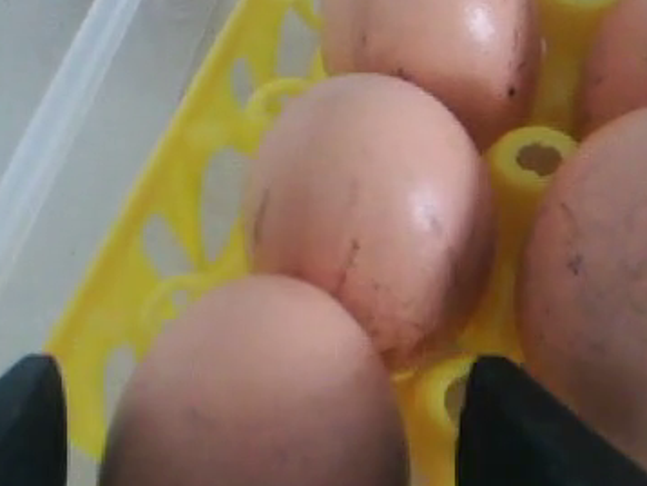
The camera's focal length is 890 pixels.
Query: How far from the tips of my gripper is the brown egg near (256, 481), in meters? Roughly is fine.
Result: 0.02 m
